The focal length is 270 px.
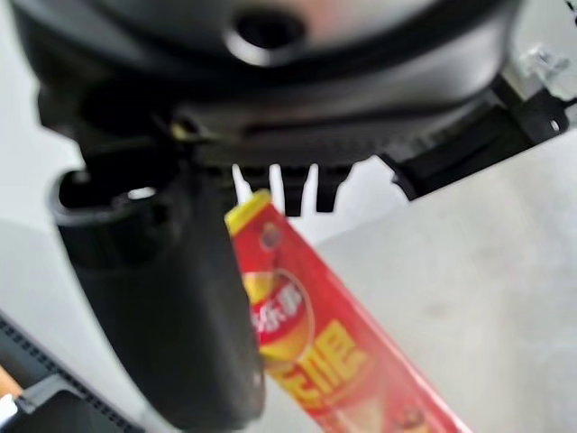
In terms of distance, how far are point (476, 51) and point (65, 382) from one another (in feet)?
2.868

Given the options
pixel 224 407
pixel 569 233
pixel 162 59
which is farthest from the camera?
pixel 569 233

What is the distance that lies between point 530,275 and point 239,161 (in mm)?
297

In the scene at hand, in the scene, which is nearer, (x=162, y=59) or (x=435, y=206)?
(x=162, y=59)

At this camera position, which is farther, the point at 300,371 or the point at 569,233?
the point at 569,233

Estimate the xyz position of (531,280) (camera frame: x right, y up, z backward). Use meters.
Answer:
(0.219, -0.049, -0.243)

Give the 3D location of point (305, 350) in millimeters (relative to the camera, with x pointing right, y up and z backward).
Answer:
(8, -57, -124)

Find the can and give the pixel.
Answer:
[315,335]

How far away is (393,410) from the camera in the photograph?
0.419 ft

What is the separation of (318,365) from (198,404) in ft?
0.227

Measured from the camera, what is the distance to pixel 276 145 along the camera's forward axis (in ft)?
0.208

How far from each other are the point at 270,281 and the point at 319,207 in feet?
0.160

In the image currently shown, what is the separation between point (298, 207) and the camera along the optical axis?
0.528 ft

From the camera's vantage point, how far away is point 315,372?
0.413 ft

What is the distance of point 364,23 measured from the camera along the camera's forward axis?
42mm

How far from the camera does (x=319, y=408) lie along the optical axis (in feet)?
0.451

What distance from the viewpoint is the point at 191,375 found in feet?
0.215

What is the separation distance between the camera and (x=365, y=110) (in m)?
0.051
